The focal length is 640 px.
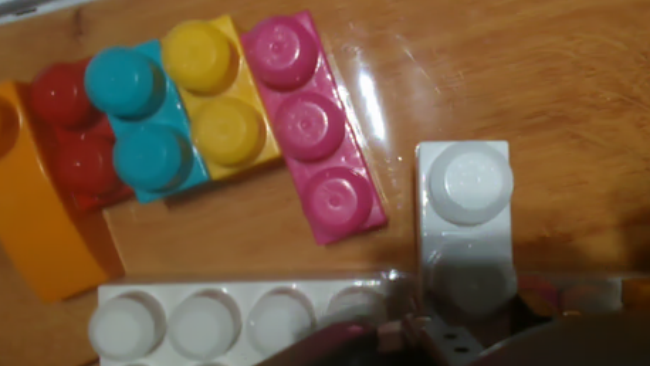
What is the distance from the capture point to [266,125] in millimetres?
261

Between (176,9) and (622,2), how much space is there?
0.21 metres

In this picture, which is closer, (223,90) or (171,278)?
(223,90)

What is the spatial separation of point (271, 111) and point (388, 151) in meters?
0.06

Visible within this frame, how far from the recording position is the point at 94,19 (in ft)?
1.02

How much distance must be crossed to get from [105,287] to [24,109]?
81 mm

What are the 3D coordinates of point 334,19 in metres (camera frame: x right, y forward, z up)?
(0.004, 0.299, 0.077)

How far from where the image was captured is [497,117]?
29.2 cm

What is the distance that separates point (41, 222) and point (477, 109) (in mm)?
195

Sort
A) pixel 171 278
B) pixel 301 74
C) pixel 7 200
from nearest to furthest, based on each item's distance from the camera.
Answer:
pixel 301 74
pixel 7 200
pixel 171 278

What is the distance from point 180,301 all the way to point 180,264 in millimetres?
31

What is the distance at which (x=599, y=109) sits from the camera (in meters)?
0.29

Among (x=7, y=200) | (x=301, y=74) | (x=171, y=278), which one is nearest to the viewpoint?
(x=301, y=74)

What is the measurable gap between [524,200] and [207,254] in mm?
149

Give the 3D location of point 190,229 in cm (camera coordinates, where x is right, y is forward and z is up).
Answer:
(-6.2, 30.5, -2.1)

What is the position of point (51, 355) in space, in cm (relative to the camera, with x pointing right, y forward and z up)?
(-12.7, 31.1, -8.0)

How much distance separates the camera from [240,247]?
11.95 inches

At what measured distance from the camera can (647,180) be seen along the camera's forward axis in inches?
11.27

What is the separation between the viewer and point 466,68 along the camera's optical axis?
0.29m

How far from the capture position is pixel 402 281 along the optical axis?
10.64 inches

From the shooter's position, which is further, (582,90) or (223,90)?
(582,90)

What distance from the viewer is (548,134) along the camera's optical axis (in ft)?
0.95
